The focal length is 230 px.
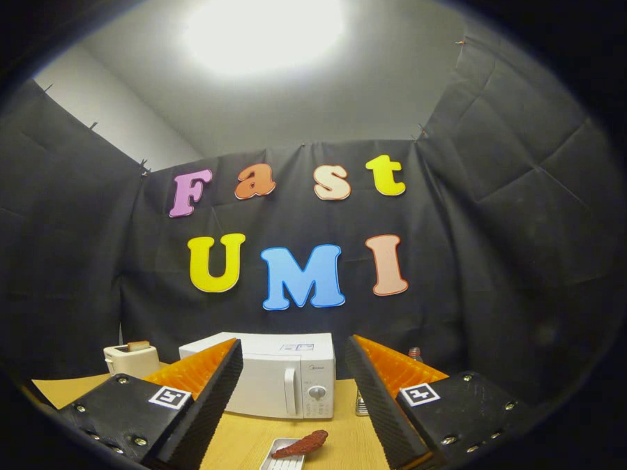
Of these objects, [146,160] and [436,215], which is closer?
[436,215]

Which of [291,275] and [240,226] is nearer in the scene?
[291,275]

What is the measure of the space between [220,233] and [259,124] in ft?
6.807

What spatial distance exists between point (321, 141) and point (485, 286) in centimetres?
120.2

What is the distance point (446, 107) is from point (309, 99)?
69.08 inches

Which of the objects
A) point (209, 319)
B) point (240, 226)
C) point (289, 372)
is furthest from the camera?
point (240, 226)

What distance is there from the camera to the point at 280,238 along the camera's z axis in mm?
1004

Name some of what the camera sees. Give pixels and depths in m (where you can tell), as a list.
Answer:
- toaster (130, 359): 0.450 m
- small white tray (281, 468)
- bench (345, 456)
- vertical door handle (289, 401): 0.370 m
- white microwave (268, 377): 0.404 m
- small bottle (415, 353): 0.441 m

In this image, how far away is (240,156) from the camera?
125.9 cm

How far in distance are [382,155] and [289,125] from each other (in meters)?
1.750

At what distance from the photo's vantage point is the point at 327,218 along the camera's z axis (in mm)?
1036

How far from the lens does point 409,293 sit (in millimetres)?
864

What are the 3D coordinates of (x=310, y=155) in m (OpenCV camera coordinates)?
(-0.013, -0.518, 1.221)

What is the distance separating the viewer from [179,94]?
5.711 feet

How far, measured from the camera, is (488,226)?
2.172 ft

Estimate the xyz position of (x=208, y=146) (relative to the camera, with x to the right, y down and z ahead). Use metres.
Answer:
(-1.396, -1.417, 2.684)

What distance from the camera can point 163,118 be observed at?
1.991 m

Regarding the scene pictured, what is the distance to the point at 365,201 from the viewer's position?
1.070m
